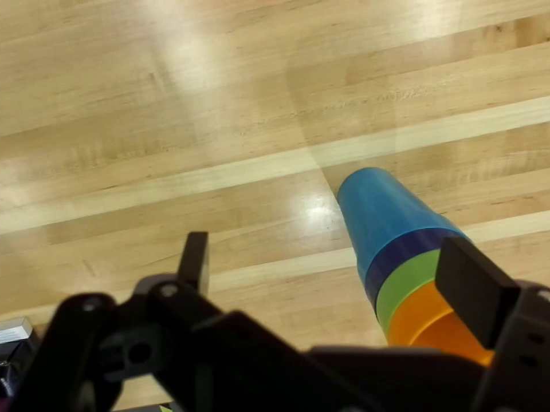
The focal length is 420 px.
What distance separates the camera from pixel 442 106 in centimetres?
42.7

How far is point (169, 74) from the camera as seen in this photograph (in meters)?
0.393

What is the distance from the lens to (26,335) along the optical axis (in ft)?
1.626

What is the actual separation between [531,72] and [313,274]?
11.92 inches

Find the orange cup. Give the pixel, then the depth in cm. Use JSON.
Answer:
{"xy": [418, 311], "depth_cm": 25.7}

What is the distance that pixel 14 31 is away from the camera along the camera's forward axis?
0.367 m

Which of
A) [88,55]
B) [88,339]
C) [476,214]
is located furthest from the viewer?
[476,214]

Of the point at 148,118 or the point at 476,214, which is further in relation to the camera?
the point at 476,214

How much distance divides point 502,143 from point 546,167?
6.1cm

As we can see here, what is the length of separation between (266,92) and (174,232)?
186 mm

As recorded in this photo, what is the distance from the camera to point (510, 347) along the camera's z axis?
9.1cm

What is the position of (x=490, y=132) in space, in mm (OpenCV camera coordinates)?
(219, -75, 442)

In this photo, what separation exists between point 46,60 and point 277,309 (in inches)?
14.63

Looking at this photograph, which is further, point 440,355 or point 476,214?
point 476,214

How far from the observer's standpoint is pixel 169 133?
418 millimetres

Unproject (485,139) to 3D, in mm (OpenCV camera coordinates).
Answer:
(215, -69, 446)

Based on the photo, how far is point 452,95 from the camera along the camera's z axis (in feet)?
1.387

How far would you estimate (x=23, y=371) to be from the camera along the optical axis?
48.5 cm
